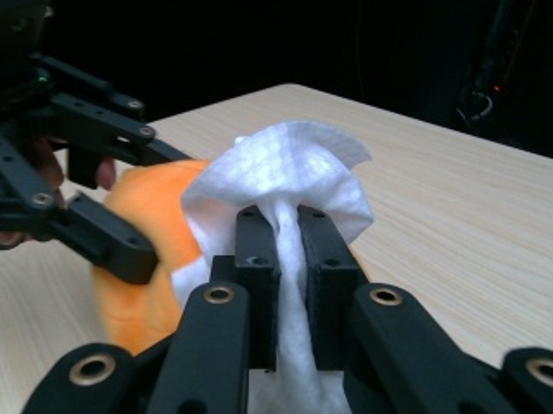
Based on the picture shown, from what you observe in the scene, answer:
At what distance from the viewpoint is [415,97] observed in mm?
1526

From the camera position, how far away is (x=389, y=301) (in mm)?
68

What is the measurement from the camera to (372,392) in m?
0.064

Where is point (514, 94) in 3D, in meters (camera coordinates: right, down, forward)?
(0.965, -0.463, 1.621)

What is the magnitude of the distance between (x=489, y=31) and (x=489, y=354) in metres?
1.680

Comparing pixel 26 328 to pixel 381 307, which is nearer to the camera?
pixel 381 307

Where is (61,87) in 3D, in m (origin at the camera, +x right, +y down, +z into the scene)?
(-0.109, -0.061, 0.180)

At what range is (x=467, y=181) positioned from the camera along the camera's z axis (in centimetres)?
42.6

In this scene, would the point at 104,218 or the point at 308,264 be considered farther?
the point at 104,218

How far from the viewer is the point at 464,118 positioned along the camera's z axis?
5.228 ft

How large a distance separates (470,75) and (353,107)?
1187mm

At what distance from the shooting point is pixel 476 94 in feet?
5.334

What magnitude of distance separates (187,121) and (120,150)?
397 millimetres

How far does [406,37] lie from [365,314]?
62.48 inches

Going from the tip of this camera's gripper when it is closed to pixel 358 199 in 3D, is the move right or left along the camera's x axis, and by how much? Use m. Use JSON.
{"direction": "right", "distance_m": 0.026}

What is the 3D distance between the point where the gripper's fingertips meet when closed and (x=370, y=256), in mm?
226

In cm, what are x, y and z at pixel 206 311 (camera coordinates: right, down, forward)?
(-1.2, 1.8, 6.2)

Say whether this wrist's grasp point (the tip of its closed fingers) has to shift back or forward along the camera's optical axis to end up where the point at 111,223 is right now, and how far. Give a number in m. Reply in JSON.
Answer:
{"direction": "forward", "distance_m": 0.018}

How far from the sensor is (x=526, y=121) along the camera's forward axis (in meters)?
1.587

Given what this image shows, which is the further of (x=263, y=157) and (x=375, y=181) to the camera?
(x=375, y=181)

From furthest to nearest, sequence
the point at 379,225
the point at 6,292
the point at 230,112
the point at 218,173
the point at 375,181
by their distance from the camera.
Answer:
the point at 230,112, the point at 375,181, the point at 379,225, the point at 6,292, the point at 218,173

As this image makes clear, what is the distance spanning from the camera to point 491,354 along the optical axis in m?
0.248

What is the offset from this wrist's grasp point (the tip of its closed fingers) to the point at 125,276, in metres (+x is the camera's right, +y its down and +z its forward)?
(-0.054, 0.019, 0.021)

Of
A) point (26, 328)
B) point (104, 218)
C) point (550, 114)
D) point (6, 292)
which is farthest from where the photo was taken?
point (550, 114)

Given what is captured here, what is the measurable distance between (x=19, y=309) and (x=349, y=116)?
49.1 cm

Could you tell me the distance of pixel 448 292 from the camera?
11.42 inches
